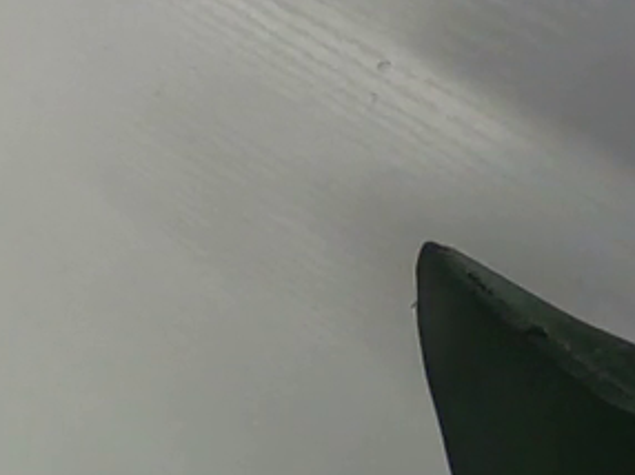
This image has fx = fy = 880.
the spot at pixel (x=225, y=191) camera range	23.3cm
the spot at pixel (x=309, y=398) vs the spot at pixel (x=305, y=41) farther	the spot at pixel (x=309, y=398)
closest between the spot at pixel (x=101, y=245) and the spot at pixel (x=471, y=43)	the spot at pixel (x=471, y=43)
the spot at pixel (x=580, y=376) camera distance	9.6cm
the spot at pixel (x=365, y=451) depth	24.0cm
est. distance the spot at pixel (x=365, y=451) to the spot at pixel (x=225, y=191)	7.7cm
